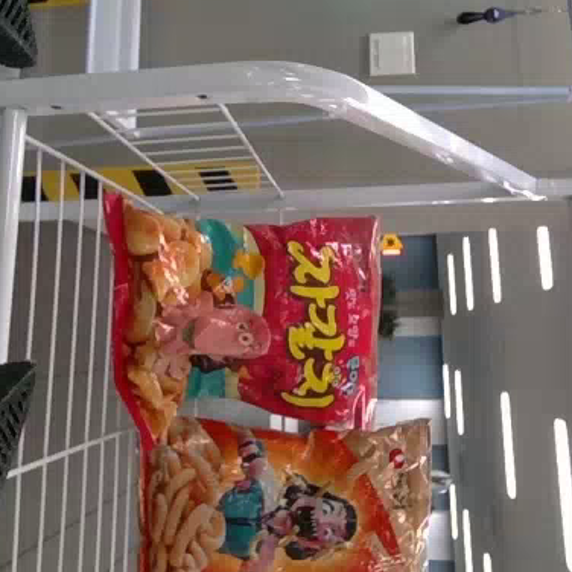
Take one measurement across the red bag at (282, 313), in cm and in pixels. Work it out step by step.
Actual size ≈ 20.1 cm
Opposite edges: (114, 321), (377, 310)
Size in the image = √((377 - 114)² + (321 - 310)²) = 263 px
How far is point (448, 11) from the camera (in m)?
1.579
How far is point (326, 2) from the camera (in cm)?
167.1
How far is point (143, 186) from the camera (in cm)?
165.2
